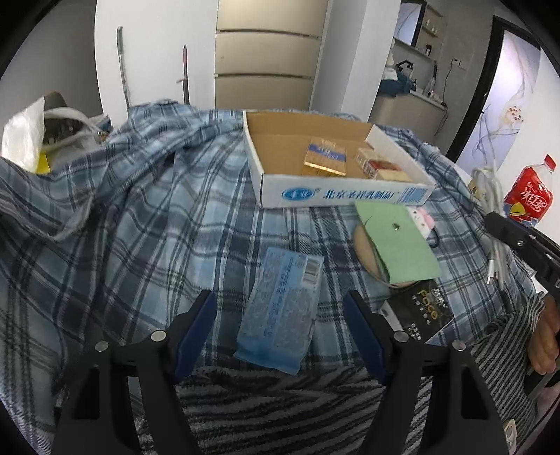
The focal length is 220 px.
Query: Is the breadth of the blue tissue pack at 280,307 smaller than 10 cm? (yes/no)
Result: Yes
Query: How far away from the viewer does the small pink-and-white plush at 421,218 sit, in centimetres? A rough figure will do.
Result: 20
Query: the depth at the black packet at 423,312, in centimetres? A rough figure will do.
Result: 14
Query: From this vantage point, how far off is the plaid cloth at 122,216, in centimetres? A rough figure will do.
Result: 17
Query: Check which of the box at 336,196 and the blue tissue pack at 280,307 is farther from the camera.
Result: box
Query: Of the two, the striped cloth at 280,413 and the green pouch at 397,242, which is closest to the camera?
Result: striped cloth
